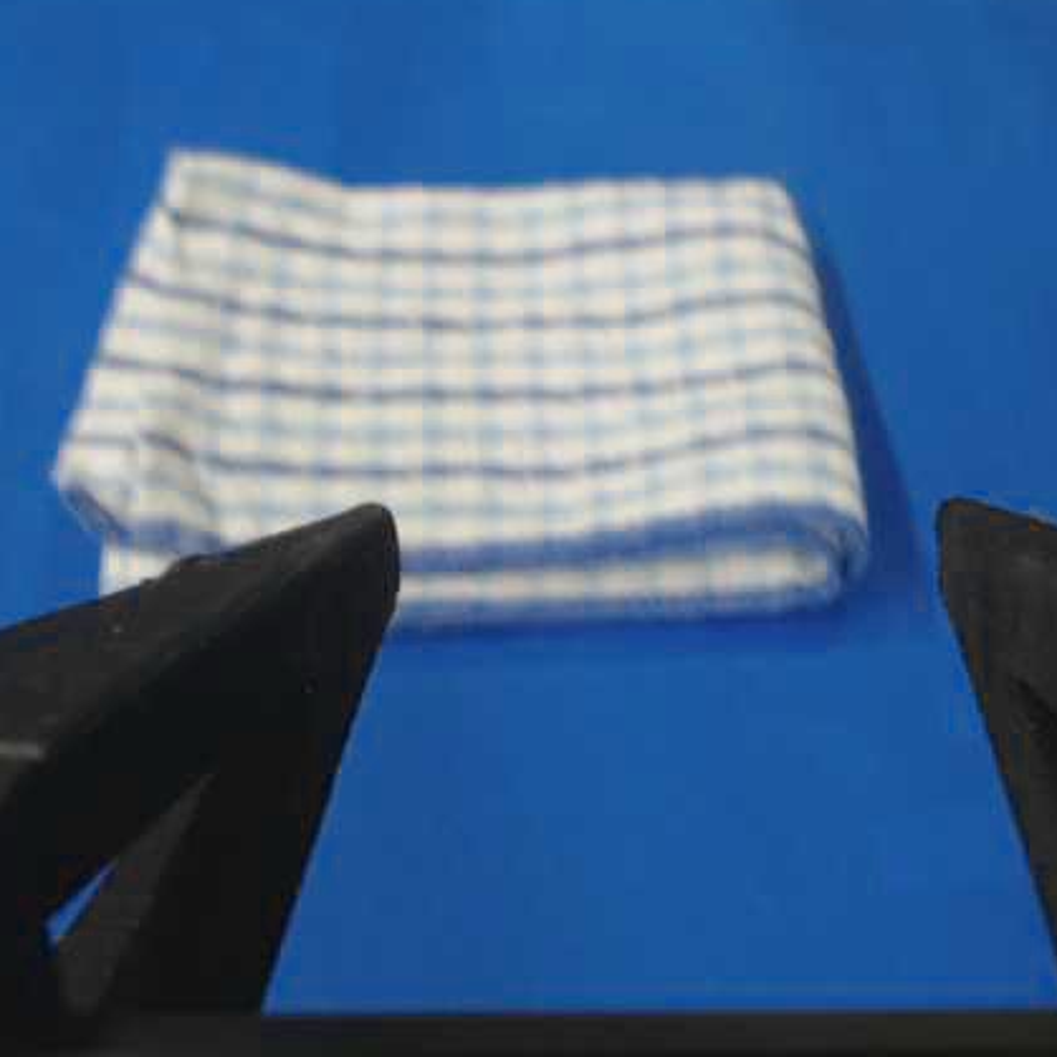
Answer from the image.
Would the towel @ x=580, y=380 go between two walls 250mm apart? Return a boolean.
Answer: true
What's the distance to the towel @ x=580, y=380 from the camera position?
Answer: 39.9cm, roughly.
